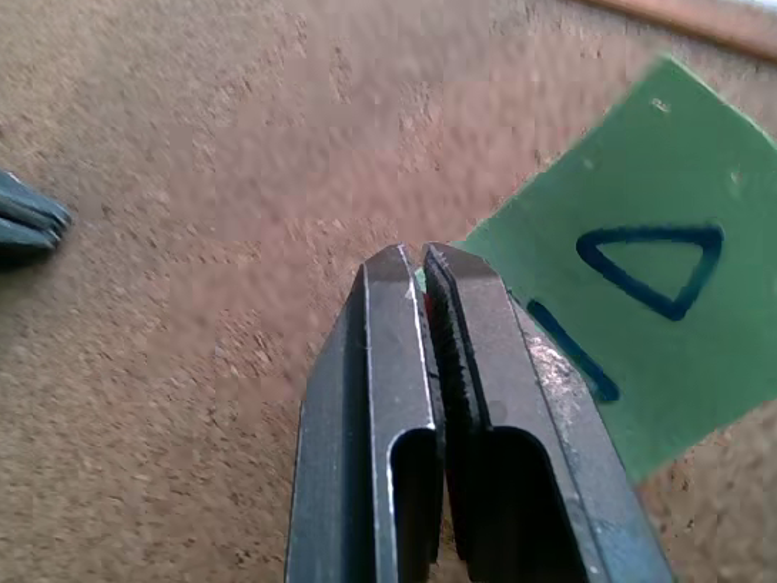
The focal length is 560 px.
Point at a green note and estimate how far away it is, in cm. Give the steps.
Location: (637, 270)
Endpoints: (581, 139), (773, 398)
Size in the image = sqrt((773 - 581)^2 + (398 - 139)^2) = 322 px
True size: about 5.2 cm
Depth = focal length * true size / size in the image = 560 * 5.2 / 322 = 9.0 cm
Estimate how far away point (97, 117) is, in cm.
17.8
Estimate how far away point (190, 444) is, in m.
0.12
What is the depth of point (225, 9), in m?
0.20
